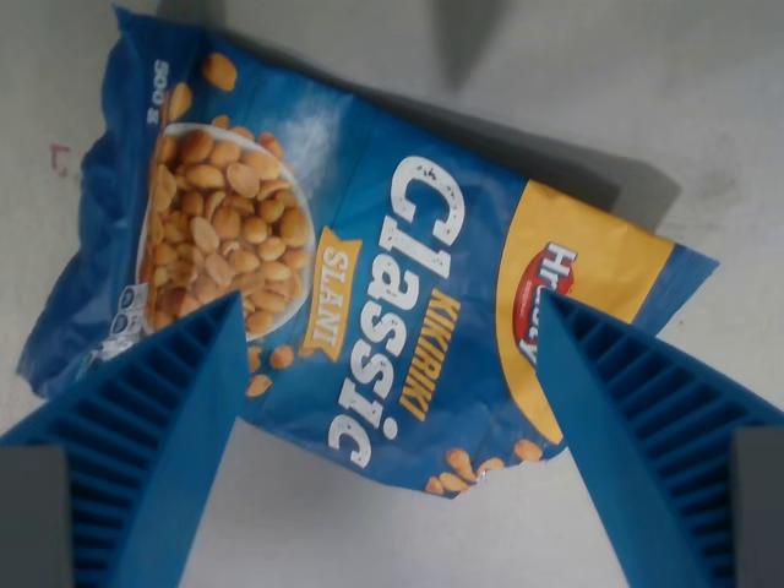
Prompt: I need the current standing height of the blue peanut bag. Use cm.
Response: 4.3 cm

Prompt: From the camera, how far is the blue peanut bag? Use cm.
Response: 27.7 cm

